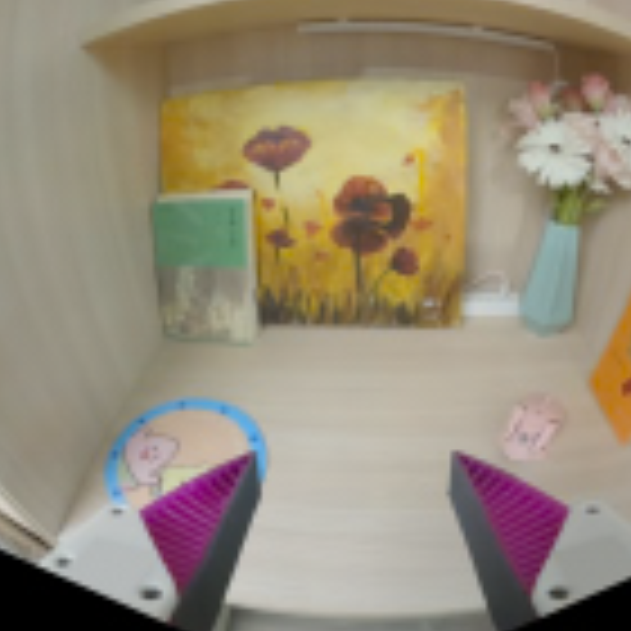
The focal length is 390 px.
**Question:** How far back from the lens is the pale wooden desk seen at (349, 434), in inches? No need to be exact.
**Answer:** Approximately 19 inches.

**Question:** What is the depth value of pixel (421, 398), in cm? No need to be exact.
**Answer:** 51 centimetres from the camera.

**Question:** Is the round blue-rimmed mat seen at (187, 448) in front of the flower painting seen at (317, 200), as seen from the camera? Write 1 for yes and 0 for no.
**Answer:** 1

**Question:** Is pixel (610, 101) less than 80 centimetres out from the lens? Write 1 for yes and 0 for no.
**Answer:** 1

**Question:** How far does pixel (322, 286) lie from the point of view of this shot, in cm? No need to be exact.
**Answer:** Pixel (322, 286) sits about 64 centimetres away.

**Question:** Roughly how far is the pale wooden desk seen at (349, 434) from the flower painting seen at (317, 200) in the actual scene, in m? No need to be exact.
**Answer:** They're about 0.35 metres apart.

